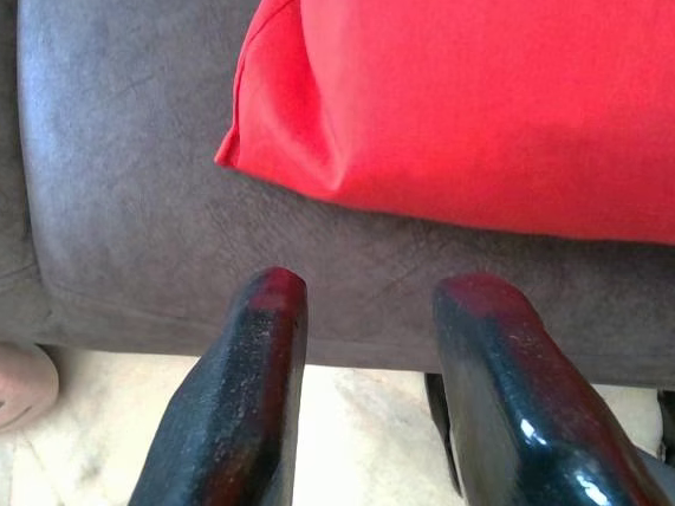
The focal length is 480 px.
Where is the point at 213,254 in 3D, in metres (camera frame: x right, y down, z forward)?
(-0.059, 0.001, 0.225)

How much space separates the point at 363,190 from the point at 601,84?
7.7cm

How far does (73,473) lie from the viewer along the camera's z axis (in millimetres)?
717

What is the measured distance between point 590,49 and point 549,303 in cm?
11.2

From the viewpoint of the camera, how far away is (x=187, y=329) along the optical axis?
0.252 metres

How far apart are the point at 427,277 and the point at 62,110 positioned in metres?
0.196

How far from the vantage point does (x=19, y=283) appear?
272mm

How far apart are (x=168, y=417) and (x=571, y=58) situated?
13.0cm

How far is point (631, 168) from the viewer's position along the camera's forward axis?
136 millimetres

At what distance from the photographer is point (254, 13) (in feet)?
0.671

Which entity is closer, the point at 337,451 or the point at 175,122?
the point at 175,122

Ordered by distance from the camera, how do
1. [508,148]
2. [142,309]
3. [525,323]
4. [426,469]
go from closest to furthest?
[525,323], [508,148], [142,309], [426,469]

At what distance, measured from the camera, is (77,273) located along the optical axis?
0.252 meters

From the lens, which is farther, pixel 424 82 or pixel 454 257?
pixel 454 257

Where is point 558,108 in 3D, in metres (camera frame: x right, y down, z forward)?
(0.061, -0.040, 0.132)

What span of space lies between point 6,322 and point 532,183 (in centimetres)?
30.7

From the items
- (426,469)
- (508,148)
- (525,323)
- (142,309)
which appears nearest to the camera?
(525,323)

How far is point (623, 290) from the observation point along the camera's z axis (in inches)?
7.87

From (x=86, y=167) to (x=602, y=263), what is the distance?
0.241 meters

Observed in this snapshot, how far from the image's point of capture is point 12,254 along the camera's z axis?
0.269m

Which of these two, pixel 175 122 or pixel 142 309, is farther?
pixel 142 309

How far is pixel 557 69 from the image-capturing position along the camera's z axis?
12.9cm

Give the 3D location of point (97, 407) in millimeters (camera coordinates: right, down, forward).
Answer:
(-365, 235, 721)
